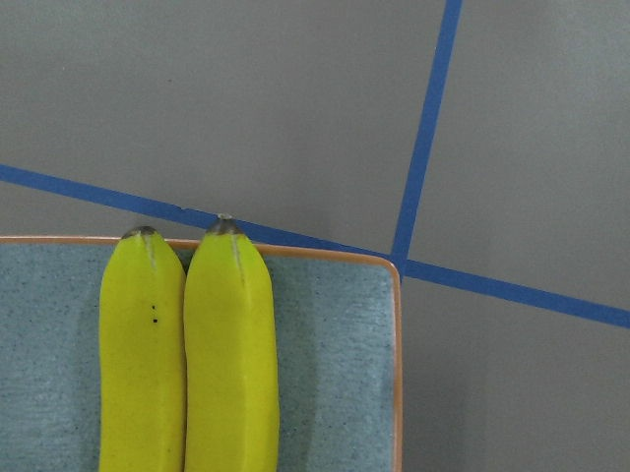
1. Which object, point (248, 448) or point (366, 198), has more distance to the camera?
Point (366, 198)
2. checking depth order, point (363, 227) or point (169, 261) nearer the camera?
Point (169, 261)
3. Which has the lower depth value, point (356, 213) or point (386, 314)?
Point (386, 314)
4. what is distance of point (380, 55) to the camera
Give it in mm. Don't use digits.
Two hundred ninety millimetres
5. I need the actual distance from point (169, 261) to point (248, 448), not the on-screen one. Give it in mm. Don't use digits.
Eighty-seven millimetres
